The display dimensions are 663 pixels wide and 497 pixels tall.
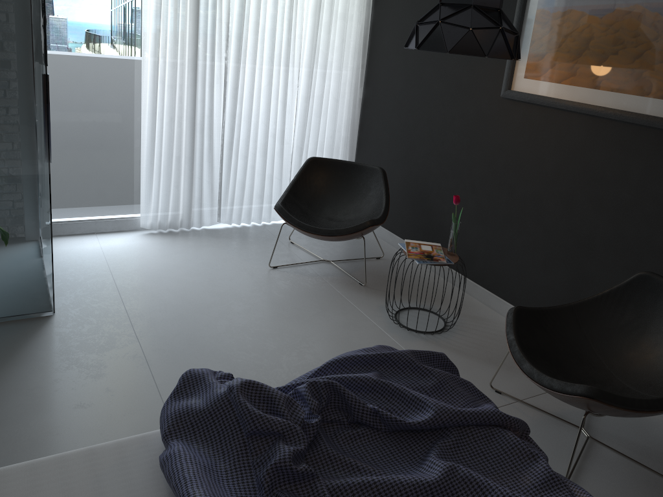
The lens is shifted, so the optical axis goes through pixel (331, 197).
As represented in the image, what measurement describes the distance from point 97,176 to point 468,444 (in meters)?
3.46

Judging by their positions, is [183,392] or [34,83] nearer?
[183,392]

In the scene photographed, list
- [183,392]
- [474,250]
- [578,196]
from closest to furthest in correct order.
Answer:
[183,392], [578,196], [474,250]

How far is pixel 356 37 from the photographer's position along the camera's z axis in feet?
15.5

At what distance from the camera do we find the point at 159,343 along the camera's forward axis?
2914mm

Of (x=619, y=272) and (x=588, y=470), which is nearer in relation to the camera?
(x=588, y=470)

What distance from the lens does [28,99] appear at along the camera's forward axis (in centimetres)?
273

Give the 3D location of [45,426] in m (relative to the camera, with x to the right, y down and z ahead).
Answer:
(-1.13, 0.91, 2.26)

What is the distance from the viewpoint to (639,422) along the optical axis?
2689 millimetres

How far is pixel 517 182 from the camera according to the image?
11.4 feet

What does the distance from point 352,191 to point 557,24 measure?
1.83 metres

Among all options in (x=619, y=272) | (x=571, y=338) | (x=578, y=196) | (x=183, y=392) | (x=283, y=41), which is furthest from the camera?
(x=283, y=41)

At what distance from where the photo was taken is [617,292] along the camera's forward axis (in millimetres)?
2725

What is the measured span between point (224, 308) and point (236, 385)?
6.04 feet

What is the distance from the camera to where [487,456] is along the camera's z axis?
154cm

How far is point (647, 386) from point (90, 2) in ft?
12.8

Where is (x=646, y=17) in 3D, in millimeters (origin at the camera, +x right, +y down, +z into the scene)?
(1498, -858, 2719)

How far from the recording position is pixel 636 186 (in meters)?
2.81

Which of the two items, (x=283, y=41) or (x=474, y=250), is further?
(x=283, y=41)

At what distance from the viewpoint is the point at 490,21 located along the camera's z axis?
9.08 ft

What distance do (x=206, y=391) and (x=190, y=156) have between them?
2941mm

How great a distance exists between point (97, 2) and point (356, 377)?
10.8ft

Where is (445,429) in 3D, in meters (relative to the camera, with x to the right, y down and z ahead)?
(0.32, 0.65, 1.60)
